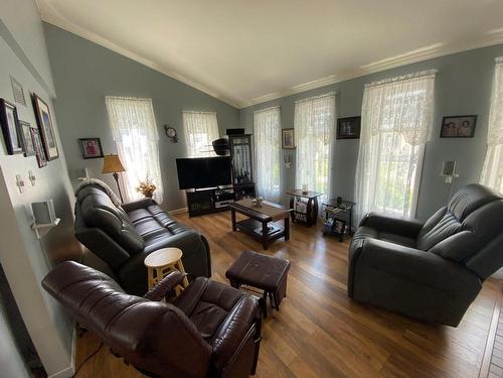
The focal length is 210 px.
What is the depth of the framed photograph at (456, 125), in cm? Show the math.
Opposite edges: (441, 126), (475, 126)
True size ≈ 36.6 cm
Apparent size = 475 − 441 = 34 px
Depth = focal length × true size ÷ apparent size = 210 × 36.6 ÷ 34 = 226.1 cm
